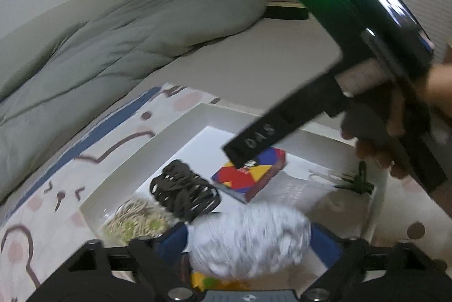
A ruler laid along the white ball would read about 0.075 m.
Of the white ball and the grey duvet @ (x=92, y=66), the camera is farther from the grey duvet.
